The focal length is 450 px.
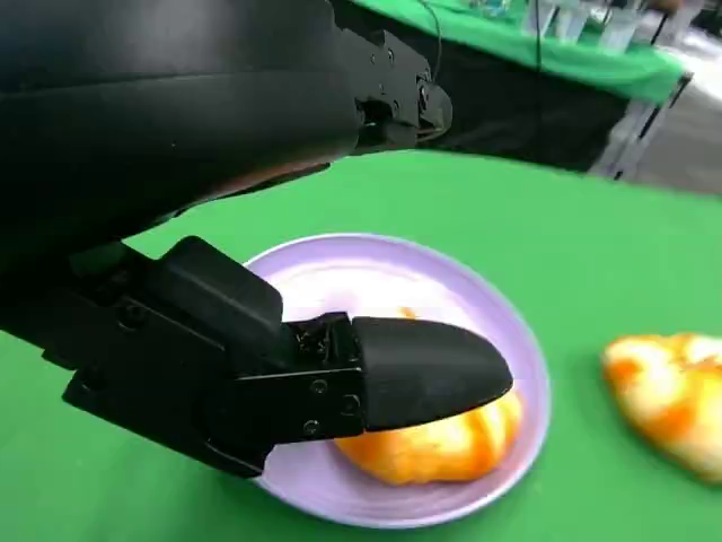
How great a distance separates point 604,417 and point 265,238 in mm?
267

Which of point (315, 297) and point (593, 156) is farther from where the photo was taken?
point (593, 156)

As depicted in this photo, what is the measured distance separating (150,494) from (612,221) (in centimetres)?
47.2

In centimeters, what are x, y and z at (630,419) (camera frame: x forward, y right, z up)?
(25.4, 15.1, -8.5)

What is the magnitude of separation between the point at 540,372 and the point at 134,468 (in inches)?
8.37

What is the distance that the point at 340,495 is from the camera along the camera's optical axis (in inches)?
7.84

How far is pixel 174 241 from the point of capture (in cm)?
34.1

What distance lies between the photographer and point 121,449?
20.7 centimetres

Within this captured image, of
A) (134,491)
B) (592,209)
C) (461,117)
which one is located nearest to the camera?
(134,491)

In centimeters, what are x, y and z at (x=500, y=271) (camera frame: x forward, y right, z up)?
(36.6, 11.0, 0.1)

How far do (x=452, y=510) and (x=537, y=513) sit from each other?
5.0cm

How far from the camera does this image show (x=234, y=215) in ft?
1.244

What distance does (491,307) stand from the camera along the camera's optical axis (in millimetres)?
297

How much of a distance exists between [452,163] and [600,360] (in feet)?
1.008

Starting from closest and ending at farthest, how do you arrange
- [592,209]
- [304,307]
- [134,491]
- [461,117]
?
[134,491], [304,307], [592,209], [461,117]

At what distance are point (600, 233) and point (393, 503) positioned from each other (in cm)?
36.1

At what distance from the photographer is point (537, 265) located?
382 millimetres

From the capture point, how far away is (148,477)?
0.655ft

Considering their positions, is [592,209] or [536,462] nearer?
[536,462]

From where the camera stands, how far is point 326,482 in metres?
0.204

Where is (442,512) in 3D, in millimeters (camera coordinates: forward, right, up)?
(191, 33, -104)

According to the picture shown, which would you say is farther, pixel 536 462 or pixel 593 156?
pixel 593 156

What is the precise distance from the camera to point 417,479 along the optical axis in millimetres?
200
